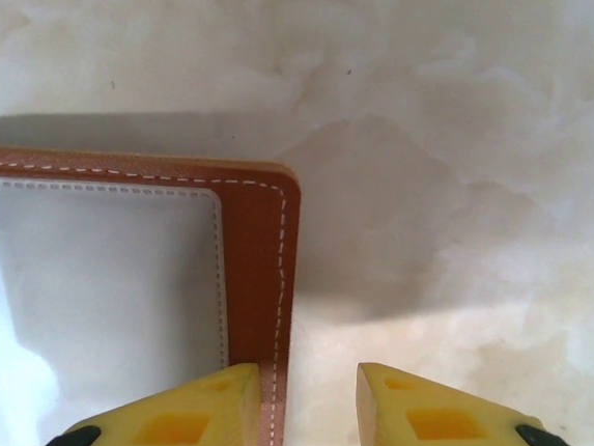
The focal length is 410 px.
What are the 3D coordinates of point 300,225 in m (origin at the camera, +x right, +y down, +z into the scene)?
(0.001, 0.001, 0.095)

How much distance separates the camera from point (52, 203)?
84mm

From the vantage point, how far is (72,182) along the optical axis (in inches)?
3.14

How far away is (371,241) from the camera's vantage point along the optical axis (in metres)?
0.099

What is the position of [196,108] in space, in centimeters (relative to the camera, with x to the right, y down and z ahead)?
(-2.0, -2.3, 8.3)

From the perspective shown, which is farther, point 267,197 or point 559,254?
point 559,254

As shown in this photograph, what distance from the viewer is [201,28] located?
78mm

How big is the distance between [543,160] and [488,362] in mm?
60

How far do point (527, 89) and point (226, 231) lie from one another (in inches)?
2.87

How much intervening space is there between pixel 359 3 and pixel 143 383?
100mm

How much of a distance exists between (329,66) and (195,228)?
0.043m

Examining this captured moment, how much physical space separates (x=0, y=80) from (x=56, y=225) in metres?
0.029

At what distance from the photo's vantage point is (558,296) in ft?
0.366

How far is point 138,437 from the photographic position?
63 millimetres

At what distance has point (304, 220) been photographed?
0.095 m

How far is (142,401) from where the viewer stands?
72 mm

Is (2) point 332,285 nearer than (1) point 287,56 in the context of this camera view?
No

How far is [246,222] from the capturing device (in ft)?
0.276

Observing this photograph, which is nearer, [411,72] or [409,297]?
[411,72]

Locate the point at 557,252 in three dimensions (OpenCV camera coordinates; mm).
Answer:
(69, 8, 106)
